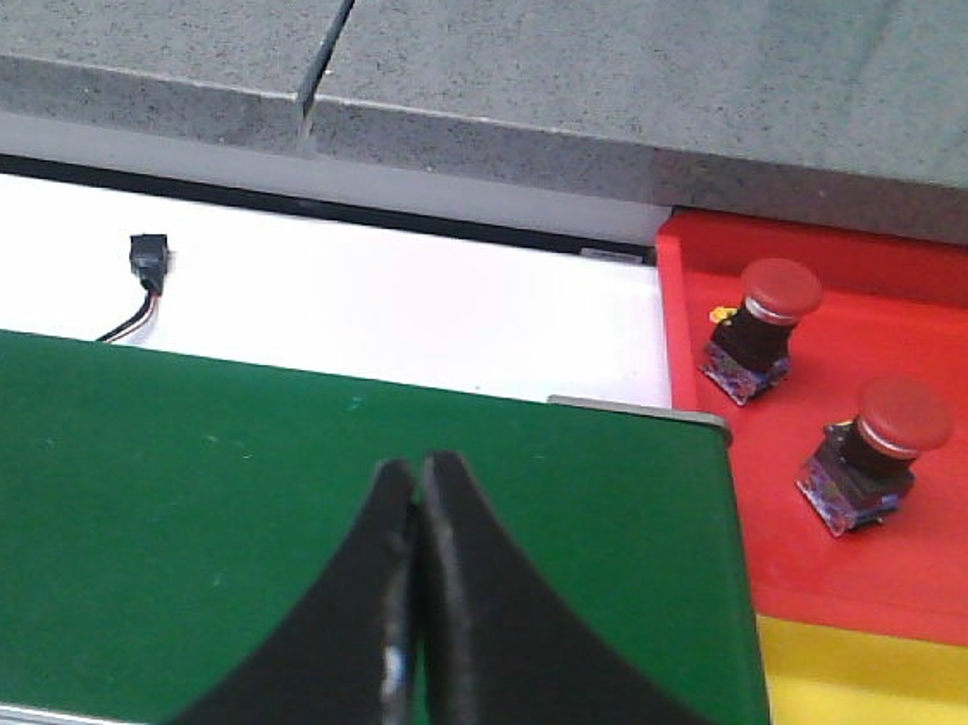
- how far left or right do the fingers have to go to be in line with the red button at x=786, y=286
[metres]
- 0.177m to the right
- How far must the end effector move forward until its tips are level with the red button at x=786, y=286, in metres?
- around 0.296m
